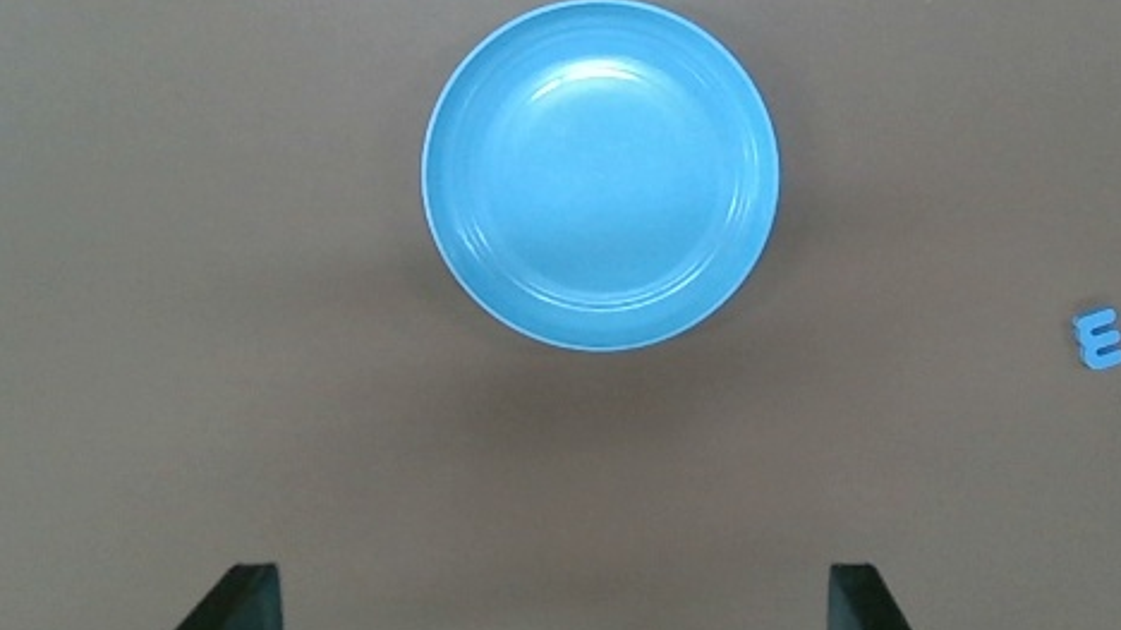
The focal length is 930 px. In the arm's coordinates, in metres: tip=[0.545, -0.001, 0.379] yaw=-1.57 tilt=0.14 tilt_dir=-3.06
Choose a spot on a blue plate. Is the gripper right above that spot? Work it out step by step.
Blue plate: pixel (600, 156)
Spot straight below the gripper: (589, 193)
Error right in the image: about 0.007 m
Error up in the image: about 0.021 m
Image right, in the arm's axes = (cos(yaw), sin(yaw)) = (cos(-1.57), sin(-1.57)) = (0.001, -1.000)
Image up, in the arm's axes = (-sin(yaw), cos(yaw)) = (1.000, 0.001)
Move = error right * image right + error up * image up = 0.007 * (0.001, -1.000) + 0.021 * (1.000, 0.001) = (0.021, -0.007) m
Goal = tip + move = (0.545, -0.001) + (0.021, -0.007) = (0.566, -0.008) m
Distance to move = sqrt(0.021^2 + (-0.007)^2) = 0.022 m
Lined up (within 0.02 m)? 0.022 >= 0.02, so no
